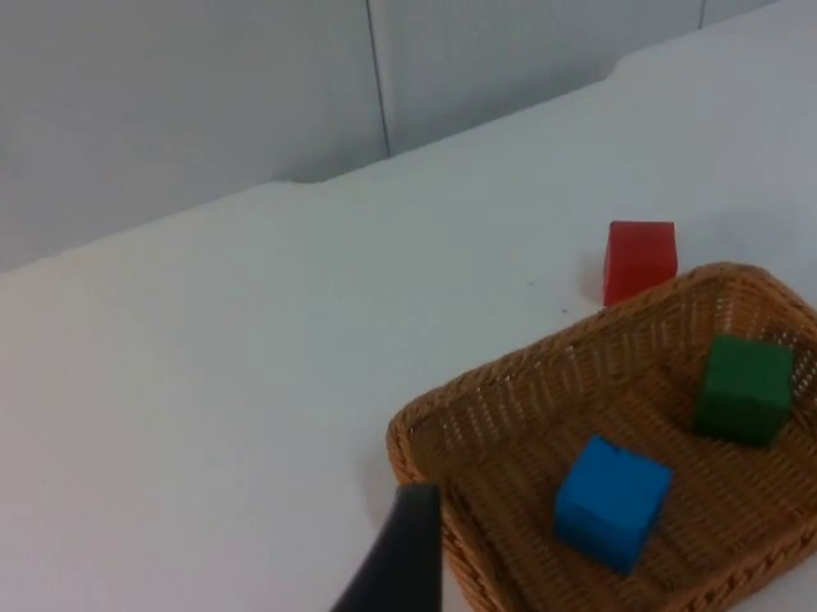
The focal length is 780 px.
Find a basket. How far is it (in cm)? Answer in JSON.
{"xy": [498, 436], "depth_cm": 52.7}
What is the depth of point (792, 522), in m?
0.478
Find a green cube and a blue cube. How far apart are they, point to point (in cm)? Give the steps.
Green cube: at (744, 400), depth ≈ 48.1 cm
Blue cube: at (610, 496), depth ≈ 44.3 cm
Gap in the image plane ≈ 10.4 cm
Depth gap = 48.1 - 44.3 = 3.8 cm
Total distance = sqrt(gap in the image plane^2 + depth gap^2) = sqrt(10.4^2 + 3.8^2) = 11.1 cm
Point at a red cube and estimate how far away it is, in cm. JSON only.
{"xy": [642, 258], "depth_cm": 58.9}
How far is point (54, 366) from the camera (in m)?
0.635
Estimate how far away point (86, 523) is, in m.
0.531
